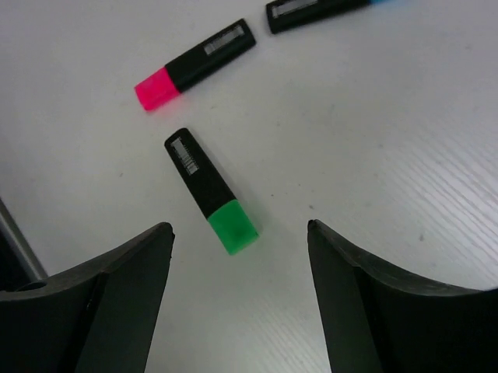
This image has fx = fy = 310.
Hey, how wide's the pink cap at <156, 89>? Just about 22mm.
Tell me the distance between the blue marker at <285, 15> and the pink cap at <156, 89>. Around 111mm.
